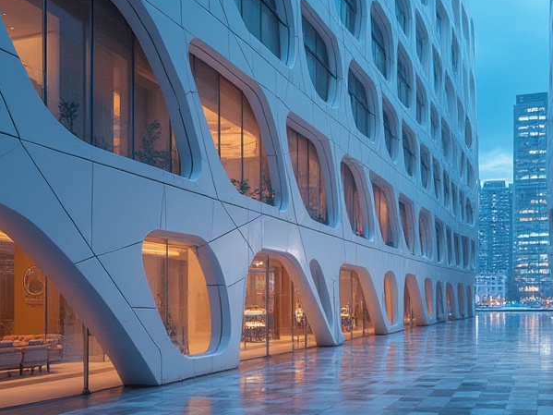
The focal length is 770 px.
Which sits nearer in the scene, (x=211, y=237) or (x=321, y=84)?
(x=211, y=237)

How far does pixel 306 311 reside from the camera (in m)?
23.6

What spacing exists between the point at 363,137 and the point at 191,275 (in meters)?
13.9

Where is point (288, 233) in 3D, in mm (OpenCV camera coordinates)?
(356, 699, 20841)

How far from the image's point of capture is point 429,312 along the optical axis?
43.3 m

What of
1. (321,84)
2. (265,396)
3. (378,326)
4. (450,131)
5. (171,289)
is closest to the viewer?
(265,396)

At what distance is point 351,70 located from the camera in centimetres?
2853

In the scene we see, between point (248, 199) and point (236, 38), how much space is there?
3736 millimetres

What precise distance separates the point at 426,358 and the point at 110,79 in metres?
10.5

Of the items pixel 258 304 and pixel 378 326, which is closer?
pixel 258 304

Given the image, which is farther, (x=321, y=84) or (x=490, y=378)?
(x=321, y=84)

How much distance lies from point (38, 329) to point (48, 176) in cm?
569

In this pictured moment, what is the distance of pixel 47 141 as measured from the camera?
11367mm

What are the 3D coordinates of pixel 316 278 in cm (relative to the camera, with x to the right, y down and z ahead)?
(125, 220, 2373)

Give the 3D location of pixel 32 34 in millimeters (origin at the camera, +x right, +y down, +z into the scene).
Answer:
(-3555, -2556, 11974)

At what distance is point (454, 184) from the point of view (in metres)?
53.6

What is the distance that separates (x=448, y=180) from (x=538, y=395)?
40.4 meters

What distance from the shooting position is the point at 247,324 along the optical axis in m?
20.3

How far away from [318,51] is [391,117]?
10.5 meters

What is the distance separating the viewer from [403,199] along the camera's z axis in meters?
36.9

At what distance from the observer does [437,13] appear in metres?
47.9

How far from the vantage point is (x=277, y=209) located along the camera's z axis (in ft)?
66.8

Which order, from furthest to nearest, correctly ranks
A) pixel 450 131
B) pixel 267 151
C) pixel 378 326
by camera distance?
pixel 450 131 > pixel 378 326 > pixel 267 151
